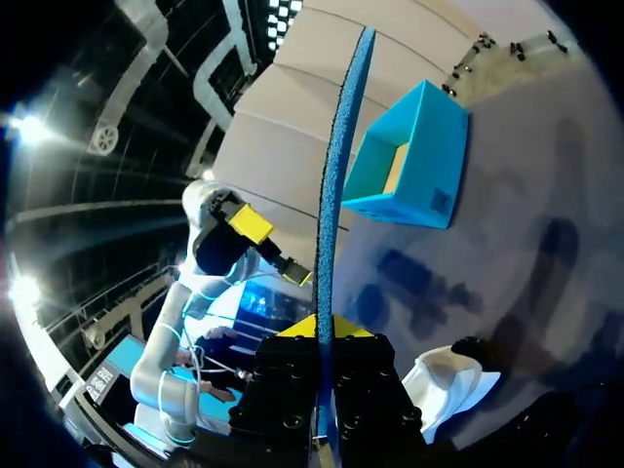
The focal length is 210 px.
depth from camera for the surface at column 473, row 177 30.8 centimeters, roughly.
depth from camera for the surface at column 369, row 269 61.0 centimeters, roughly.
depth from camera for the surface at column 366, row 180 67.6 centimeters, roughly.
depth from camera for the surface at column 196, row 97 279.8 centimeters, roughly.
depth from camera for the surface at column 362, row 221 80.3 centimeters, roughly.
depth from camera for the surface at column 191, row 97 274.4 centimeters, roughly.
